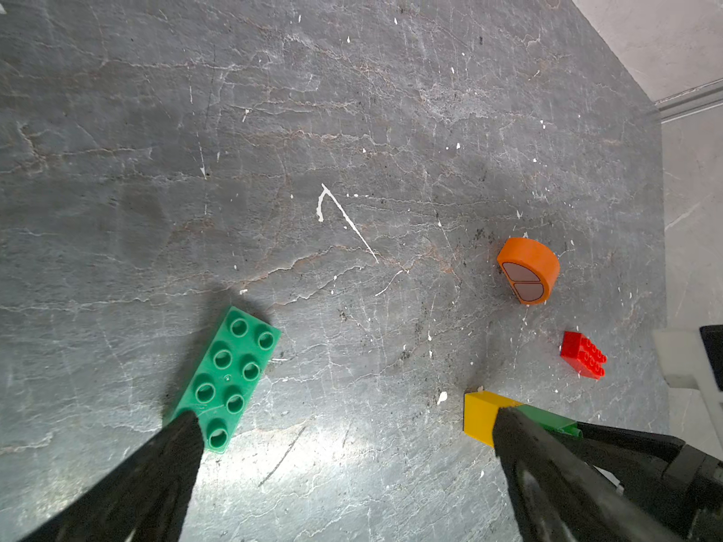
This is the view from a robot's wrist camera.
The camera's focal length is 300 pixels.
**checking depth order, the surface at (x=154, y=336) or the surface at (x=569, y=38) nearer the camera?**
surface at (x=154, y=336)

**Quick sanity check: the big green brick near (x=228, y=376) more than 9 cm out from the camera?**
yes

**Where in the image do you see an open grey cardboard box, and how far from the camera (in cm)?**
can't see any open grey cardboard box

